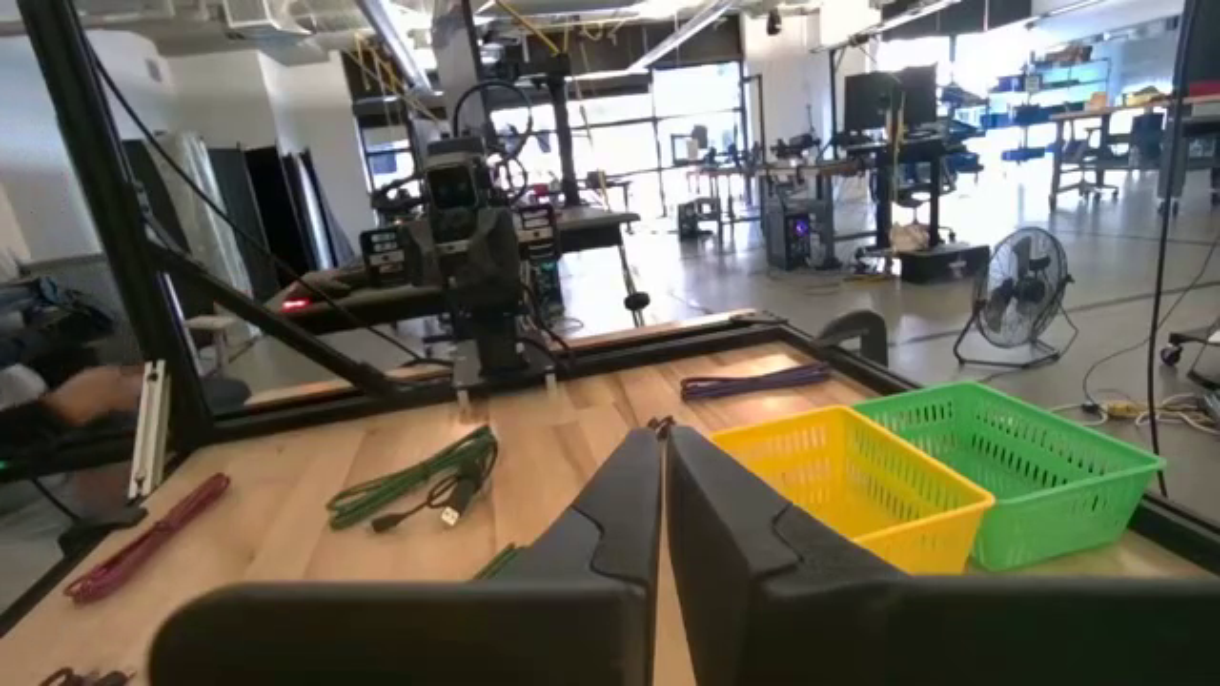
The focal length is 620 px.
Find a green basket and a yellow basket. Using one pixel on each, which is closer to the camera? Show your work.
Green basket: at (1053, 511), depth ≈ 34.0 cm
Yellow basket: at (866, 483), depth ≈ 43.2 cm
Depths: 34.0 < 43.2
Closer: green basket
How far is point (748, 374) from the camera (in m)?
0.712
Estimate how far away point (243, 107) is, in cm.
423.8
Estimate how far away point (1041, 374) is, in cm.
261.0
